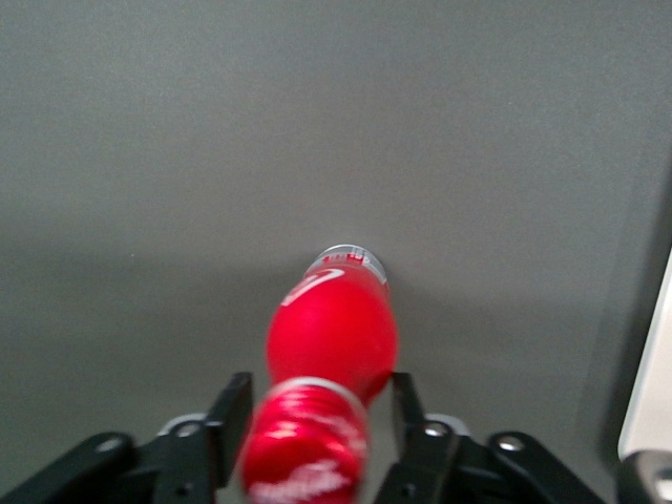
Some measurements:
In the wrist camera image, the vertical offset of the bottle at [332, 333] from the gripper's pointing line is 2.7 centimetres up.
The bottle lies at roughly 14.2 centimetres from the camera.
